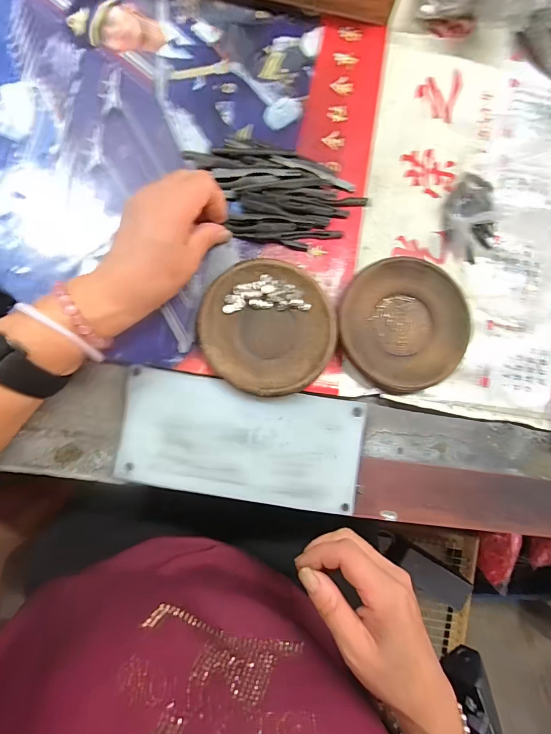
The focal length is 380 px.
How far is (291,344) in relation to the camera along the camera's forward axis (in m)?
0.322

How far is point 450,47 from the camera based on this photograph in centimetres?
37.0

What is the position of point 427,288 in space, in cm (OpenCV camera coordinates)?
(13.4, -6.9, 33.5)

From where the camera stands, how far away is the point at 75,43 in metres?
0.344

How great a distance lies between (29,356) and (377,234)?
0.295 metres

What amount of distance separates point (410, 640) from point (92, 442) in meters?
0.275

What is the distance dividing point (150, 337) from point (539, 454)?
35.4cm

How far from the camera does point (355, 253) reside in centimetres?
34.4

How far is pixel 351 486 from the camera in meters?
0.315

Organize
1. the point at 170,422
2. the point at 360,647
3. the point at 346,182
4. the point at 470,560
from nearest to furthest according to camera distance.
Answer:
the point at 360,647, the point at 170,422, the point at 346,182, the point at 470,560

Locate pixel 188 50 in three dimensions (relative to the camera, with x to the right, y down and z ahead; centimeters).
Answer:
(-8.1, -29.3, 35.1)

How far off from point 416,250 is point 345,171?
9.9 centimetres

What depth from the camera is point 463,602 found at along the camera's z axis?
61.3 centimetres

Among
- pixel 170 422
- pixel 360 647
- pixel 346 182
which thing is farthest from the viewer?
pixel 346 182

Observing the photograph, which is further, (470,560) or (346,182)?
(470,560)

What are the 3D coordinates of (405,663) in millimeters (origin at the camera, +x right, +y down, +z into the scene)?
(83, 190, 242)

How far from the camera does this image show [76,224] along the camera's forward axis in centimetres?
33.1

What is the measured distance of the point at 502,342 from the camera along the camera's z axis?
0.340 m

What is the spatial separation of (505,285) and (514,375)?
86 mm

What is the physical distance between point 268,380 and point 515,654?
1.154 m

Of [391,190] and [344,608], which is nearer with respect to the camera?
[344,608]

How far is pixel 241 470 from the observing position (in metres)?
0.313
